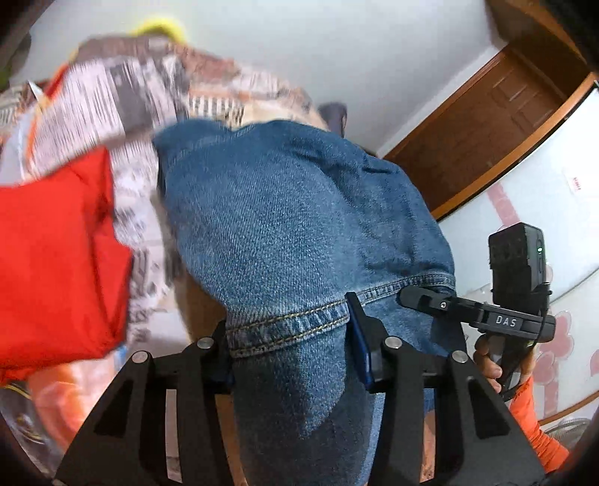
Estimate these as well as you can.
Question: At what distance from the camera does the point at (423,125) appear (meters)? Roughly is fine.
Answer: 1.69 m

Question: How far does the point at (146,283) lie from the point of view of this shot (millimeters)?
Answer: 204 mm

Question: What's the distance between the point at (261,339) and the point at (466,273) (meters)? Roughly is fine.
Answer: 1.28 m

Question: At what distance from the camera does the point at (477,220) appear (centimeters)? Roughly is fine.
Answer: 95 cm

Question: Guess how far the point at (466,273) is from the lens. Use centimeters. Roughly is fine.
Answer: 99 cm

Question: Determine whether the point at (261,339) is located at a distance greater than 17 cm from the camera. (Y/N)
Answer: N

